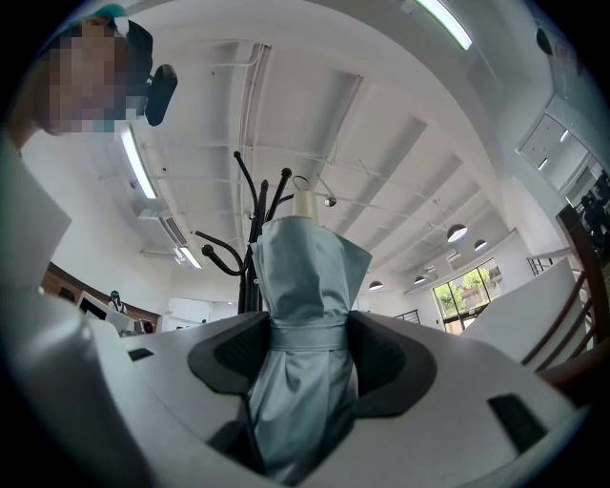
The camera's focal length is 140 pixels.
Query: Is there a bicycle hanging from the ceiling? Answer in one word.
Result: No
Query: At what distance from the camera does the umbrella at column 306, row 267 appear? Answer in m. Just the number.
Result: 0.07
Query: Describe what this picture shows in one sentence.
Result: A fisheye view from a gripper shows its dark jaws around a folded light-blue umbrella, with a black coat stand behind it in a bright white room with a high ceiling.
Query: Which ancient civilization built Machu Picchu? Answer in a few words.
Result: The Inca civilization
